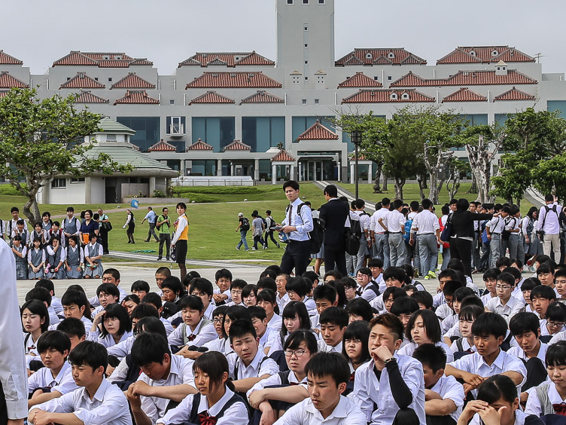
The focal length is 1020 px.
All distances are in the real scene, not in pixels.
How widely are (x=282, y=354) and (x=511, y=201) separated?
42094 millimetres

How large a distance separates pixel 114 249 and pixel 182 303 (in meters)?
24.3

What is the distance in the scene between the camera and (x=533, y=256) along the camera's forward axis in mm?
22161

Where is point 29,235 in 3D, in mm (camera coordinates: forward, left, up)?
(27465, 6936, -634)

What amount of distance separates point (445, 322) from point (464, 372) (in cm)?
242

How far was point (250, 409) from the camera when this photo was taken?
7274 mm

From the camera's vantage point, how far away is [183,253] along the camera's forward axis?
2169 centimetres

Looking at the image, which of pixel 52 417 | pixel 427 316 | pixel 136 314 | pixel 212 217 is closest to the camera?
pixel 52 417

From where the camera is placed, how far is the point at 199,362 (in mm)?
6762

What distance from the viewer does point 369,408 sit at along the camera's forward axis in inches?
278

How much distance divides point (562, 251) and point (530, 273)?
27.9 ft

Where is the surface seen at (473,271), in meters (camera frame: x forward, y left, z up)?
(23.45, -4.24, -1.33)

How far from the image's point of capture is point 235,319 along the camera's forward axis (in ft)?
26.1

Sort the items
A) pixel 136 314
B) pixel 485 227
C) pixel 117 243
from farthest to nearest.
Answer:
pixel 117 243 > pixel 485 227 > pixel 136 314

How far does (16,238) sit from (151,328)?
776 inches

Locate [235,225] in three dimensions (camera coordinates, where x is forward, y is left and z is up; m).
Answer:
(42.51, 1.98, -0.55)

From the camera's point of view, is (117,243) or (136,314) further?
(117,243)

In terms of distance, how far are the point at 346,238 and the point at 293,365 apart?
10.6m

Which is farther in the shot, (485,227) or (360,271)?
(485,227)

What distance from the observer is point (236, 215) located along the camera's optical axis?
47.9 m

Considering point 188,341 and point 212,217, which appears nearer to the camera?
point 188,341

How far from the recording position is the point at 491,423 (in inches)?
227

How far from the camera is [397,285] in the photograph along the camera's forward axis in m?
11.4
